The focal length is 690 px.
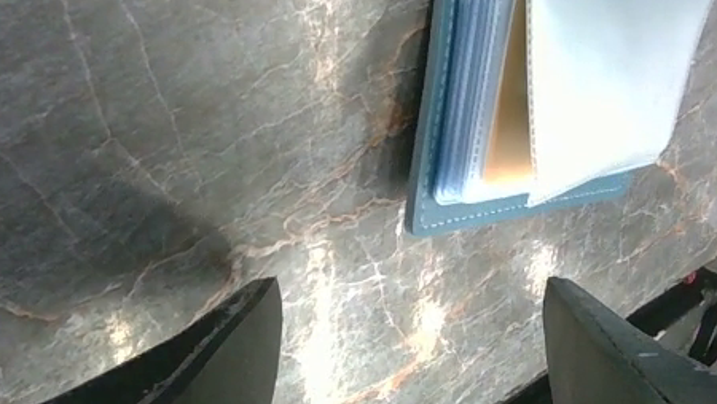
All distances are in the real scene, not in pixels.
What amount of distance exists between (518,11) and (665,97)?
3.18 inches

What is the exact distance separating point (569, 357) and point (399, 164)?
6.9 centimetres

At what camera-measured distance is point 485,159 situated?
161 millimetres

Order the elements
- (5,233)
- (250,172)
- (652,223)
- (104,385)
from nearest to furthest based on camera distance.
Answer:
(104,385) → (5,233) → (250,172) → (652,223)

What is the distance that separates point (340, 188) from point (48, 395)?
7.2 centimetres

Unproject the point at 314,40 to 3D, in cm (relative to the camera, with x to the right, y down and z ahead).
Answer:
(-0.8, -3.2, 13.8)

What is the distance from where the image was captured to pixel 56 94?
11.3 cm

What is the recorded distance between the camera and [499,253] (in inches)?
8.58

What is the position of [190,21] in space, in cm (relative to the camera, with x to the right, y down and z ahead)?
(-2.8, -3.1, 12.1)

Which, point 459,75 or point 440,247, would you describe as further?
point 440,247

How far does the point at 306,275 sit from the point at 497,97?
0.06 m

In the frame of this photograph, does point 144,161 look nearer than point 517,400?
Yes

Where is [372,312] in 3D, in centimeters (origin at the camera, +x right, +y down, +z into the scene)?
(0.4, 3.0, 19.0)

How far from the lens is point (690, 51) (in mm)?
203

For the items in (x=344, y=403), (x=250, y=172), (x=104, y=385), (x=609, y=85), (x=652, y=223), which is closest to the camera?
(x=104, y=385)

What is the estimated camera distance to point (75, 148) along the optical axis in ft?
0.39

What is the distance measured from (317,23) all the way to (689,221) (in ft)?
0.81

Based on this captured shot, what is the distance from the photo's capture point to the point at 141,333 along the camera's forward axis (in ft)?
0.47

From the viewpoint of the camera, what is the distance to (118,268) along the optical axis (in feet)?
0.44

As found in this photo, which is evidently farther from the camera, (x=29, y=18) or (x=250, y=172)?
(x=250, y=172)

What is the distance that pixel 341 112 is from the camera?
0.495 ft

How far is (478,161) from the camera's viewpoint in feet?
0.53
